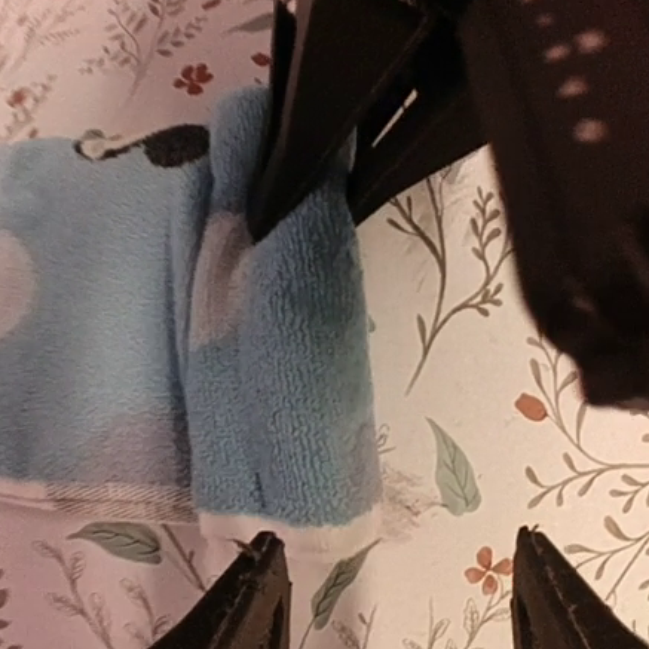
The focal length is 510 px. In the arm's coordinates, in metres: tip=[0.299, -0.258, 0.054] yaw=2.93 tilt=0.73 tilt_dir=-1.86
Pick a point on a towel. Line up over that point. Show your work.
Towel: pixel (144, 366)
Going straight down, the gripper lands at: (390, 519)
Offset right in the picture ≈ -0.078 m
Offset up in the picture ≈ 0.044 m
Picture right, in the arm's axes = (cos(yaw), sin(yaw)) = (cos(2.93), sin(2.93)) = (-0.978, 0.210)
Picture up, in the arm's axes = (-sin(yaw), cos(yaw)) = (-0.210, -0.978)
Move = offset right * picture right + offset up * picture up = -0.078 * (-0.978, 0.210) + 0.044 * (-0.210, -0.978) = (0.067, -0.059) m
Target = tip + move = (0.299, -0.258) + (0.067, -0.059) = (0.366, -0.317) m
Length of the move = sqrt(0.067^2 + (-0.059)^2) = 0.089 m
Lined up before moving (within 0.02 m)? 0.089 >= 0.02, so no
